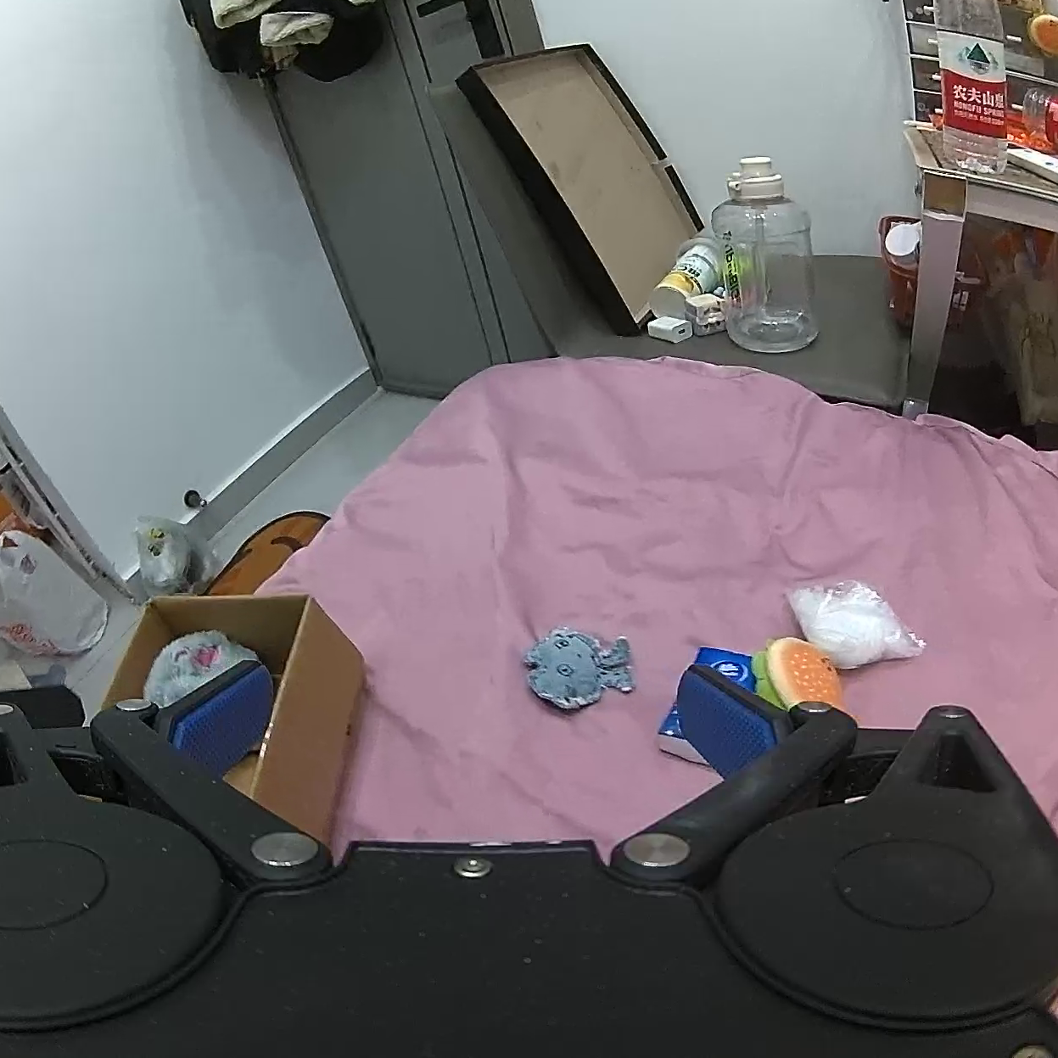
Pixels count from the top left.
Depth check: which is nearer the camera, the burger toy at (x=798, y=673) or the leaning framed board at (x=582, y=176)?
The burger toy is nearer.
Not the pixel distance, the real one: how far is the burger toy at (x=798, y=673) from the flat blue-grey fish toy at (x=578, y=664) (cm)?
Somewhere around 14.1 cm.
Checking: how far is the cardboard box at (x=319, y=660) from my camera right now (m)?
The depth is 0.382 m.
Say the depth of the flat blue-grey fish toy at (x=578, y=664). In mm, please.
394 mm from the camera.
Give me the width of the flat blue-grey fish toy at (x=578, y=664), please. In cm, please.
About 6.9 cm across.
